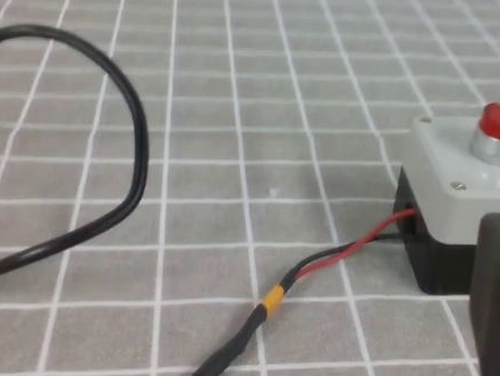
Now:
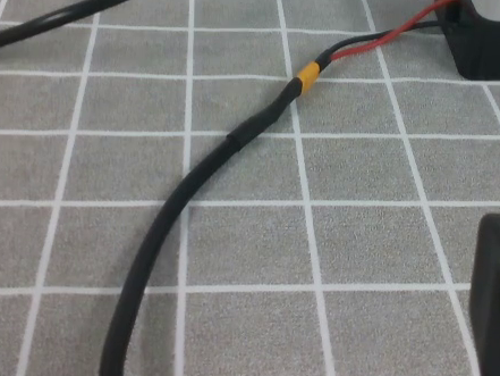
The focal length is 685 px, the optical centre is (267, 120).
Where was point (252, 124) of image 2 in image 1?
[218, 359]
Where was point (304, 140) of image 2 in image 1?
[269, 372]
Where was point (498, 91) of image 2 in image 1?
[456, 306]
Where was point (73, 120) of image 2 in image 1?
[40, 360]
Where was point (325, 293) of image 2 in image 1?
out of view
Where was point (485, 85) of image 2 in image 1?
[444, 300]
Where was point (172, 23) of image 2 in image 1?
[144, 241]
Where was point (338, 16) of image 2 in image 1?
[303, 226]
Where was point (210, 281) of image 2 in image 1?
out of view
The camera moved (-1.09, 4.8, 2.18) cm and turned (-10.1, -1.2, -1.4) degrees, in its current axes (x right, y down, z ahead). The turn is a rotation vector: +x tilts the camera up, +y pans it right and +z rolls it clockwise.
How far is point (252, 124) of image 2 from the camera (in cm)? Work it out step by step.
Same point in image 1: (218, 359)
Lens distortion: small
With the camera's turn undone = (218, 359) rotated by (10.1, 1.2, 1.4) degrees = (230, 229)
Disparity in y = 229 - 124 = 105 px
Pixels from centre = 229 - 120 = 109 px
Depth = (focal length · move down - pixels from centre · move ahead) / disparity = (685 · 4.8 - 109 · 2.18) / 105 = (3288 - 237.62) / 105 = 3050.38 / 105 = 29.1 cm
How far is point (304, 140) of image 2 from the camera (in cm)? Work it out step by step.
Same point in image 1: (269, 372)
Lens distortion: small
With the camera's turn undone = (269, 372) rotated by (10.1, 1.2, 1.4) degrees = (279, 242)
Disparity in y = 242 - 140 = 102 px
Pixels from centre = 242 - 120 = 122 px
Depth = (focal length · move down - pixels from centre · move ahead) / disparity = (685 · 4.8 - 122 · 2.18) / 102 = (3288 - 265.96) / 102 = 3022.04 / 102 = 29.6 cm
